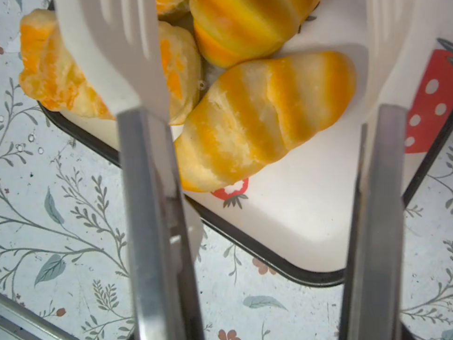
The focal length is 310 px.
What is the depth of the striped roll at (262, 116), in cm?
17.5
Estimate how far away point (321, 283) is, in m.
0.200
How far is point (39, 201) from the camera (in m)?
0.243
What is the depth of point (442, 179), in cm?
20.4
